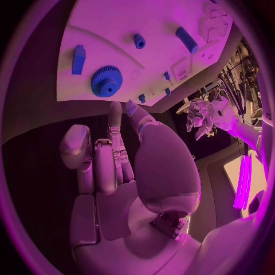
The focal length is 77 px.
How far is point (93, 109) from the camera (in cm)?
18.5
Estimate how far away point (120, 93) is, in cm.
18.1
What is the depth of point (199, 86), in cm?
40.0
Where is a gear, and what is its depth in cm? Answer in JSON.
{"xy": [106, 80], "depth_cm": 10.6}
